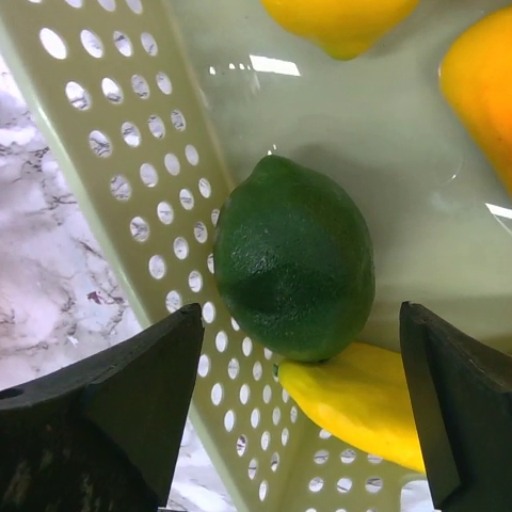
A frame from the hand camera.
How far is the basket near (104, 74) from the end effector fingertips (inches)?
4.1
